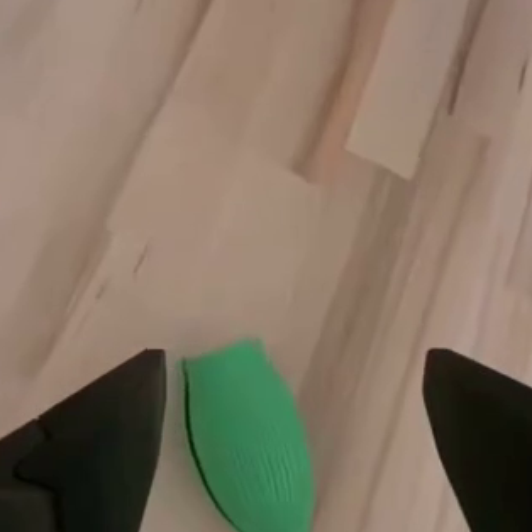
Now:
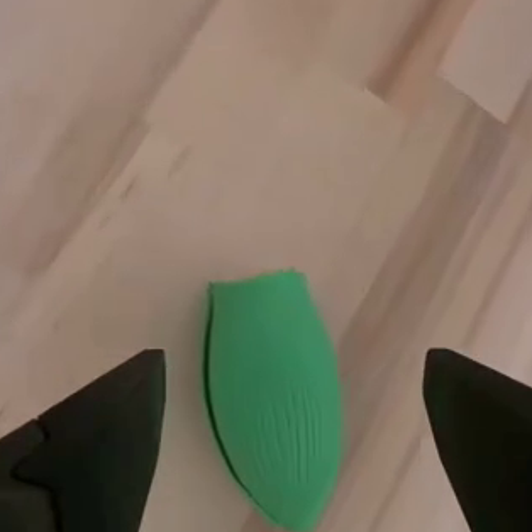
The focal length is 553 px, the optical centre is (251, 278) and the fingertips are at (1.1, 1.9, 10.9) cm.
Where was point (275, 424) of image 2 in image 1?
[254, 471]
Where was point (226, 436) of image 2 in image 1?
[215, 487]
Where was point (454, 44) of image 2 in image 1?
[357, 121]
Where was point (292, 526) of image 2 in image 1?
out of view
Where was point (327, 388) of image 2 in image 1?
[292, 435]
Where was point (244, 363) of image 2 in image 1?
[221, 424]
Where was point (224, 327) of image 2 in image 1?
[199, 396]
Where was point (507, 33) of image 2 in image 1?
[399, 105]
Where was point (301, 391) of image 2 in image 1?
[271, 440]
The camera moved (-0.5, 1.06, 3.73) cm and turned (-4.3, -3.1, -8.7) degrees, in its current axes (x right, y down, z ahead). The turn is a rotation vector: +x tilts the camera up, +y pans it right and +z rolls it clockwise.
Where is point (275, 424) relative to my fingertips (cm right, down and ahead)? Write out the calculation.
Match in image 1: (254, 471)
Lens distortion: small
With the camera's turn undone = (254, 471) rotated by (4.3, 3.1, 8.7) degrees = (258, 426)
Disparity in x = 258 - 275 = -17 px
Pixels from centre = 258 - 251 = 7 px
Depth = (focal length × move right - pixels from centre × move ahead) / disparity = (553 × (-0.5) - 7 × 3.73) / (-17) = (-276.5 - 26.11) / (-17) = -302.61 / (-17) = 17.8 cm
Right of the camera = (x - centre x) × depth / focal length = (275 - 251) × 17.8 / 553 = 0.8 cm
Down from the camera = (y - centre y) × depth / focal length = (424 - 278) × 17.8 / 553 = 4.7 cm
Offset = (right, down, depth) - fingertips = (0.8, 4.7, 17.8) - (1.1, 1.9, 10.9) = (-0.3, 2.8, 6.9) cm
Would closing now pinch that exact spot? no
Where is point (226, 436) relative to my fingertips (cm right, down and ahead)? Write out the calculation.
Match in image 1: (215, 487)
Lens distortion: small
With the camera's turn undone = (215, 487) rotated by (4.3, 3.1, 8.7) degrees = (218, 435)
Disparity in x = 218 - 226 = -8 px, too small to triangulate
Depth by eye ≈ 17.5 cm
Right of the camera = (x - centre x) × depth / focal length = (226 - 251) × 17.5 / 553 = -0.8 cm
Down from the camera = (y - centre y) × depth / focal length = (436 - 278) × 17.5 / 553 = 5.0 cm
Offset = (right, down, depth) - fingertips = (-0.8, 5.0, 17.5) - (1.1, 1.9, 10.9) = (-1.9, 3.1, 6.6) cm
Would closing now pinch that exact spot? no
